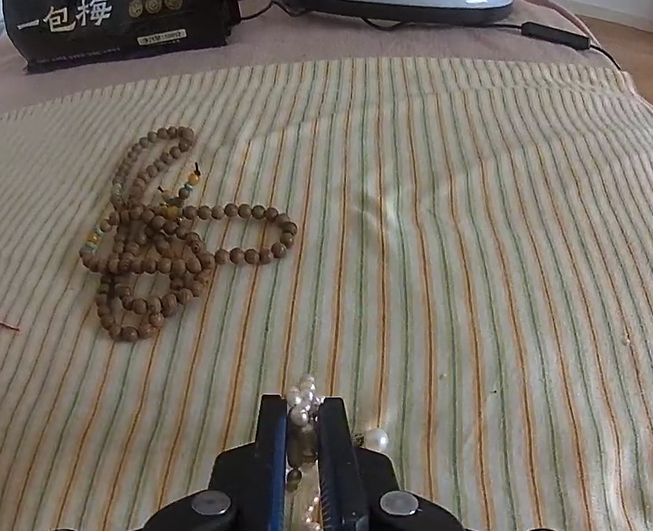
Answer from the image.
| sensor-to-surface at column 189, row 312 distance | 0.197 m |
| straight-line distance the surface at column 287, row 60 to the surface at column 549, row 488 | 0.344 m |
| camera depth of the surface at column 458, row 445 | 0.155 m |
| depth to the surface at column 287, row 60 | 0.362 m |
